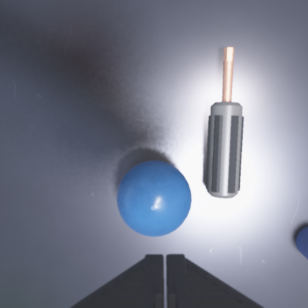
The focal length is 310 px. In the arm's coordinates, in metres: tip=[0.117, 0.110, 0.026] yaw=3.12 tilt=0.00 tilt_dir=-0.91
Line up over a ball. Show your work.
Ball: at (154, 198)
Where the gripper would land: (164, 203)
Offset right in the picture ≈ -0.006 m
Offset up in the picture ≈ 0.004 m
Picture right, in the arm's axes = (cos(yaw), sin(yaw)) = (cos(3.12), sin(3.12)) = (-1.000, 0.022)
Picture up, in the arm's axes = (-sin(yaw), cos(yaw)) = (-0.022, -1.000)
Move = offset right × picture right + offset up × picture up = -0.006 × (-1.000, 0.022) + 0.004 × (-0.022, -1.000) = (0.006, -0.004) m
New position = tip + move = (0.117, 0.110) + (0.006, -0.004) = (0.123, 0.106) m
Distance to move = √(0.006² + (-0.004)²) = 0.007 m
Lined up before the move (within 0.02 m)? 0.007 < 0.02, so yes
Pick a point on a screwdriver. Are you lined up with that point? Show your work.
Screwdriver: at (225, 138)
Where the gripper would land: (164, 203)
Offset right in the picture ≈ 0.044 m
Offset up in the picture ≈ 0.040 m
Picture right, in the arm's axes = (cos(yaw), sin(yaw)) = (cos(3.12), sin(3.12)) = (-1.000, 0.022)
Picture up, in the arm's axes = (-sin(yaw), cos(yaw)) = (-0.022, -1.000)
Move = offset right × picture right + offset up × picture up = 0.044 × (-1.000, 0.022) + 0.040 × (-0.022, -1.000) = (-0.045, -0.039) m
New position = tip + move = (0.117, 0.110) + (-0.045, -0.039) = (0.072, 0.071) m
Distance to move = √((-0.045)² + (-0.039)²) = 0.060 m
Lined up (within 0.02 m)? 0.060 ≥ 0.02, so no
